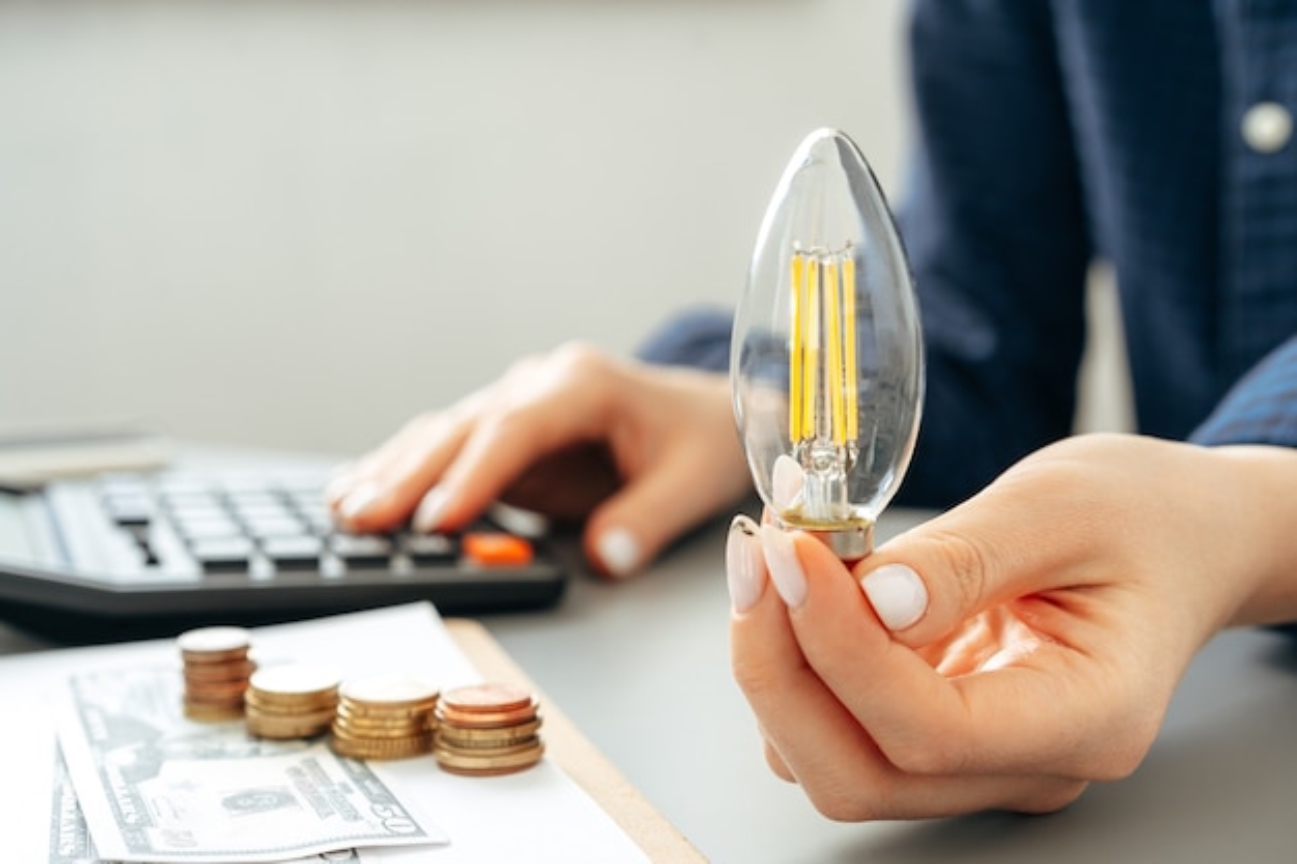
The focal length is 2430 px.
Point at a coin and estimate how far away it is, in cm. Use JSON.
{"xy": [487, 730], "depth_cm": 51.0}
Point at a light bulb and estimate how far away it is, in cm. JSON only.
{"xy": [829, 349], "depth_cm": 46.3}
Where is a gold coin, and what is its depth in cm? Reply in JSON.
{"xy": [487, 761], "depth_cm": 50.7}
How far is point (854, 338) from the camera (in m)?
0.46
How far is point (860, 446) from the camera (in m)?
0.47
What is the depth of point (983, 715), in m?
0.45
